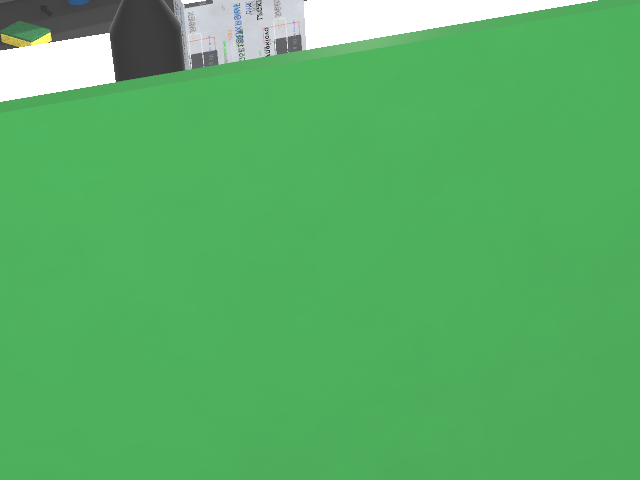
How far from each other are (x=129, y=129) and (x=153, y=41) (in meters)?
0.593

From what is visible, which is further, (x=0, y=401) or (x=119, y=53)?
(x=119, y=53)

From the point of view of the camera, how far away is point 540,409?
5.504 feet

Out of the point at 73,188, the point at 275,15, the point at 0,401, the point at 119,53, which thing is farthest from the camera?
the point at 275,15

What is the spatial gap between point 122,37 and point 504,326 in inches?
25.14

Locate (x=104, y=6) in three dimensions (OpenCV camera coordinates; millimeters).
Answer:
(-469, -508, 3526)

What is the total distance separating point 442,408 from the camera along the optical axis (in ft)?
5.378

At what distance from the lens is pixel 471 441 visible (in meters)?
1.674

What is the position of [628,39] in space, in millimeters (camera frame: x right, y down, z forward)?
(280, -182, 1470)

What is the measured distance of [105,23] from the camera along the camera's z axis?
345.3 cm

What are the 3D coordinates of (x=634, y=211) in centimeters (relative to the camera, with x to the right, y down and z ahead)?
(30.6, -2.8, 157.6)

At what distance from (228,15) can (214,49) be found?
5.1cm

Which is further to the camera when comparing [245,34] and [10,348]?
[245,34]

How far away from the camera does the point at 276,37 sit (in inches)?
85.56

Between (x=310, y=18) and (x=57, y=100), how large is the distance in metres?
1.219

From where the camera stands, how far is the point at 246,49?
7.114 ft

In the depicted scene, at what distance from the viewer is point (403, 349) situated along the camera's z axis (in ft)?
5.201

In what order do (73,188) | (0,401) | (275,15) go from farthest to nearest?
(275,15) → (0,401) → (73,188)

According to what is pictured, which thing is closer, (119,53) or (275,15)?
(119,53)

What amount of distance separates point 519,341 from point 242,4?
28.43 inches

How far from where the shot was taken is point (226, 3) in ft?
6.971

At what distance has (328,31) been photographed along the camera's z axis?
2.487 meters

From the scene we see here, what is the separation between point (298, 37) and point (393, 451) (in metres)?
0.730
